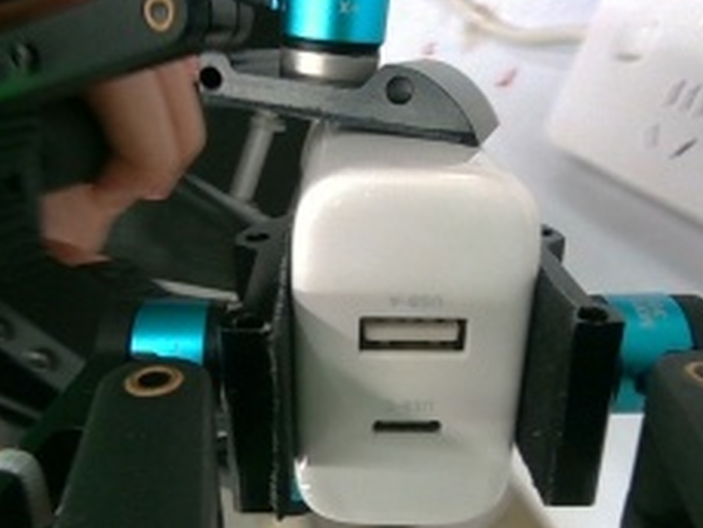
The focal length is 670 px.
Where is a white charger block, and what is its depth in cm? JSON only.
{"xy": [415, 231], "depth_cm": 8.7}
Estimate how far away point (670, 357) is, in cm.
7.6
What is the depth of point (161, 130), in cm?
16.3
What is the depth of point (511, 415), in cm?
9.6
